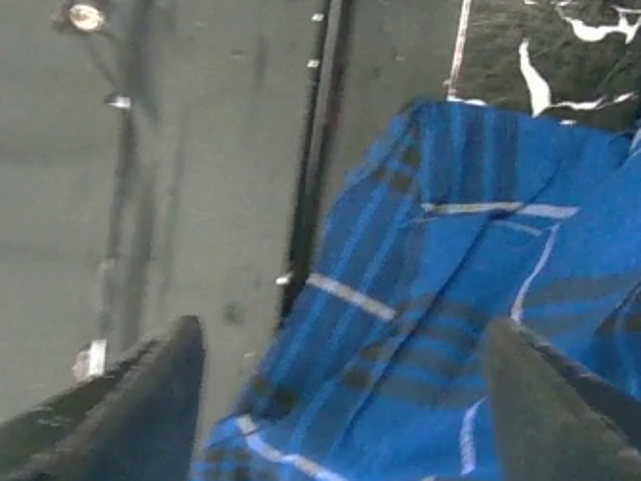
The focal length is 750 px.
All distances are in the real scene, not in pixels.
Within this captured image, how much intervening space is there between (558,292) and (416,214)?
2.25 inches

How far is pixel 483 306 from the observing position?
0.203 m

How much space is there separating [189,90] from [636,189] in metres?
0.140

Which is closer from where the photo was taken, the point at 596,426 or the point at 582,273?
the point at 596,426

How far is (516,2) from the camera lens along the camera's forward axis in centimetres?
22.6

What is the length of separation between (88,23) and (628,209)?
176 mm

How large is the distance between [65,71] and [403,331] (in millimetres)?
142

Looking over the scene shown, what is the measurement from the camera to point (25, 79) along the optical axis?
0.251 meters

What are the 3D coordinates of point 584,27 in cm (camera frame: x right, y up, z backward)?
(8.1, 6.5, -22.4)

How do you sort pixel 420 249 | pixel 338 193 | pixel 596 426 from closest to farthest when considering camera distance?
pixel 596 426
pixel 420 249
pixel 338 193

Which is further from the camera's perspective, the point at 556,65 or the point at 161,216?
the point at 161,216

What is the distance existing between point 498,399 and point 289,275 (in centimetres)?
13.0

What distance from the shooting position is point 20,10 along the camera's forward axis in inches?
9.75

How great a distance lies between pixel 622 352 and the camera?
0.220 metres

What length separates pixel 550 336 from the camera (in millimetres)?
187

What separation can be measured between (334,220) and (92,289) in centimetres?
8.7

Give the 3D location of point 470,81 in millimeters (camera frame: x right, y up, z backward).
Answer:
(47, 50, -231)

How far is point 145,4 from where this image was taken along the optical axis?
9.50 inches

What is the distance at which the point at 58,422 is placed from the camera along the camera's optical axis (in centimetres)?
9.3

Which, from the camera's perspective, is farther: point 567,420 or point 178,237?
point 178,237

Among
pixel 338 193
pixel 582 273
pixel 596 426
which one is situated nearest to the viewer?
pixel 596 426

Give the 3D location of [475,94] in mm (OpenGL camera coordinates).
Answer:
(49, 45, -231)

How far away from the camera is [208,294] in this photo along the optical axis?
0.252 m
